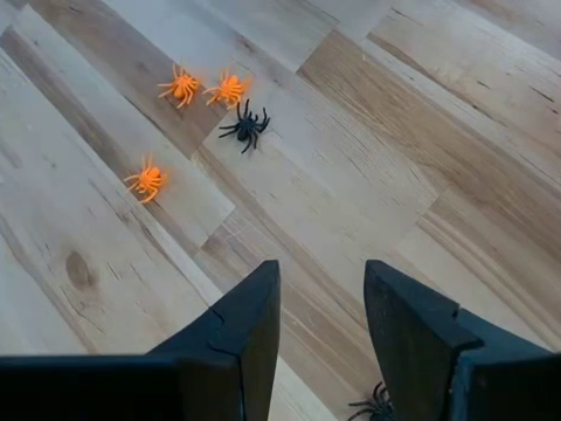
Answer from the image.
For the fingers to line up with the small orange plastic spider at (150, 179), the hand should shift 0.11 meters to the left.
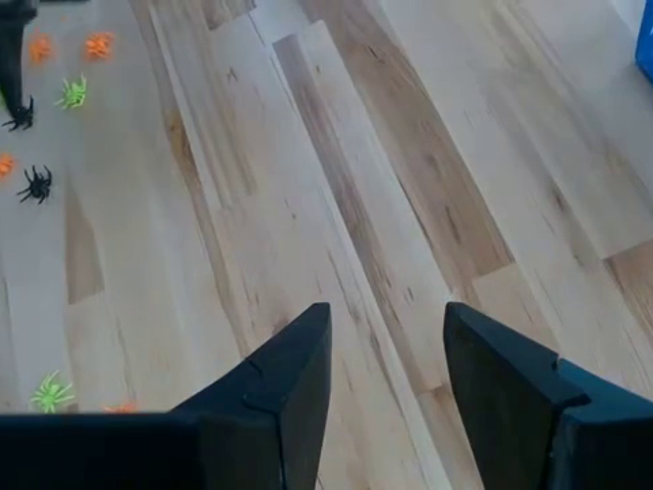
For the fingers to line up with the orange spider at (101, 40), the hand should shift 0.23 meters to the left.
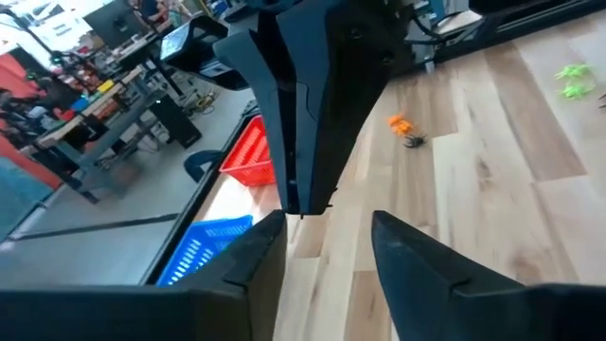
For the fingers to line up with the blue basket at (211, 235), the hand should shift 0.14 meters to the left.
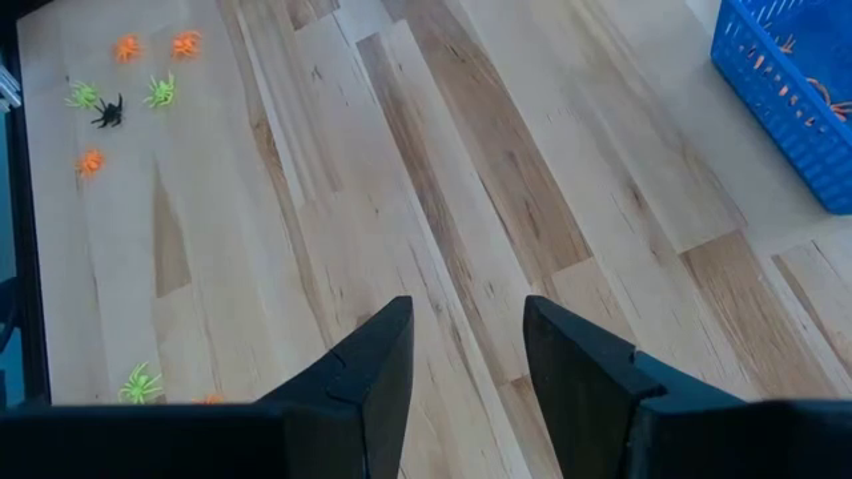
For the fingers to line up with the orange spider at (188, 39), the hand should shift 0.23 meters to the left.
